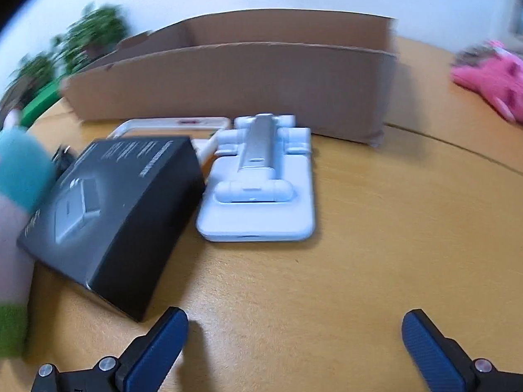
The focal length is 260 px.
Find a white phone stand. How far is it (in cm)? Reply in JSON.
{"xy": [258, 194], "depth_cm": 13.5}
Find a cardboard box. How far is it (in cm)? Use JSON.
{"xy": [323, 68], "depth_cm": 13.1}
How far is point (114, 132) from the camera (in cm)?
20.0
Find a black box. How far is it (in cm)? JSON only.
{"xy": [108, 226], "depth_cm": 9.3}
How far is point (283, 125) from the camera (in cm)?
17.2
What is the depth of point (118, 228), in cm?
9.2
